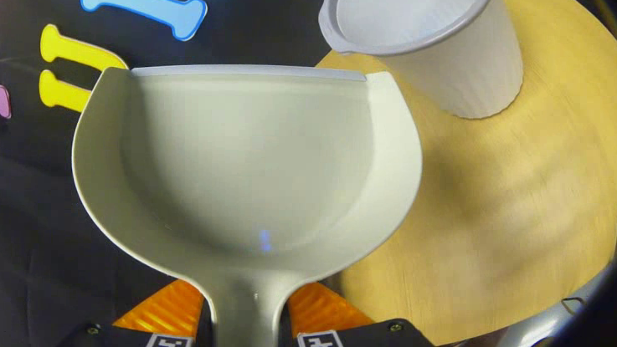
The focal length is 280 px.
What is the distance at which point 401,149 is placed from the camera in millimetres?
154

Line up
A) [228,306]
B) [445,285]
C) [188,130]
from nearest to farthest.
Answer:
[228,306] < [188,130] < [445,285]

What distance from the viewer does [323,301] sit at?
0.109 m

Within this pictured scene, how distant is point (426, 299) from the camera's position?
1.229 feet

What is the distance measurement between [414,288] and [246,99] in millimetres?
430

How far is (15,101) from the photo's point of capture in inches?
15.13

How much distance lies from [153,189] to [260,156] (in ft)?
0.239

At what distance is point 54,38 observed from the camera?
0.995ft

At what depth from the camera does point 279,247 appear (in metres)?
0.156

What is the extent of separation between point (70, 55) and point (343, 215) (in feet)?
2.143

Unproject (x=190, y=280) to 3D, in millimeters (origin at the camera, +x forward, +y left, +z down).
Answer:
(106, 51, 58)

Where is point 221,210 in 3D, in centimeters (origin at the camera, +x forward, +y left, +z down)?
(15.4, 5.1, 2.6)

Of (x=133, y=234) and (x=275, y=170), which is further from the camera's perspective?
(x=275, y=170)

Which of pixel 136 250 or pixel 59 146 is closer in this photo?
pixel 136 250

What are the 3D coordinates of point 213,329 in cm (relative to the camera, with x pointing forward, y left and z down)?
(8.6, 3.2, 7.2)

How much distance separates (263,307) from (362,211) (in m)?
0.084

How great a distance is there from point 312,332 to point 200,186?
115mm

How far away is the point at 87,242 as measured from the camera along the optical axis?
723 millimetres

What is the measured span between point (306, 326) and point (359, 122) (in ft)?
0.463

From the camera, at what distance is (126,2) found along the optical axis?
1.020 feet

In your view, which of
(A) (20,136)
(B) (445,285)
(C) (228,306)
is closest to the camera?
(C) (228,306)

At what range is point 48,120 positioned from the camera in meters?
0.490

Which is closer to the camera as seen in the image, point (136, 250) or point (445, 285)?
point (136, 250)
